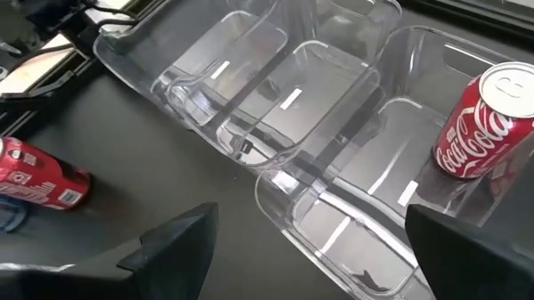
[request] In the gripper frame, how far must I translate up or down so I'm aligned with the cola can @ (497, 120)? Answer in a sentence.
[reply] The end-effector-frame vertical offset from the gripper line to the cola can @ (497, 120) comes out to 0.7 centimetres up.
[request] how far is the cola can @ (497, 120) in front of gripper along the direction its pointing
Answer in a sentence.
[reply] The axial distance from the jaws to the cola can @ (497, 120) is 13.1 centimetres.
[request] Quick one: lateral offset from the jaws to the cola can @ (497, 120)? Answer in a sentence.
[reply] The side offset from the fingertips to the cola can @ (497, 120) works out to 15.9 centimetres to the right.
